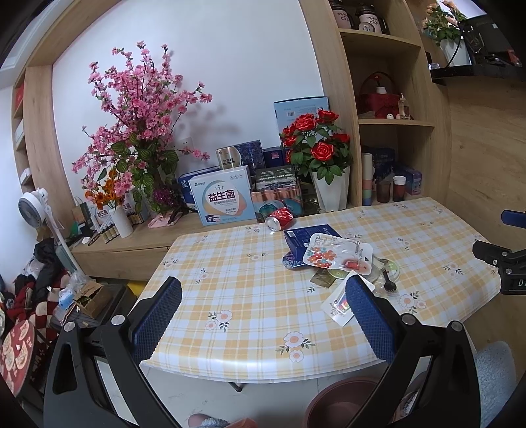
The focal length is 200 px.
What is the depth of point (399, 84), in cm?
68.5
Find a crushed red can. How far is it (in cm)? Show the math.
Position in the image: (280, 219)
Endpoints: (269, 228), (290, 210)
Size in the image = sqrt((290 - 269)^2 + (228 - 210)^2) = 28 px
Actual size: about 10.4 cm
Depth = focal length * actual size / size in the image = 200 * 10.4 / 28 = 74.3 cm
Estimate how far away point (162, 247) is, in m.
0.888
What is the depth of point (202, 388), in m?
0.605
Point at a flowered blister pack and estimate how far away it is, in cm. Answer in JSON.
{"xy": [327, 252], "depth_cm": 46.8}
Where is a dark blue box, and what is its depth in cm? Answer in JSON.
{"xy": [298, 238], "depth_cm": 55.9}
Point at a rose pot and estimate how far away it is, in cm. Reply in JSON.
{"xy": [331, 195], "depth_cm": 77.8}
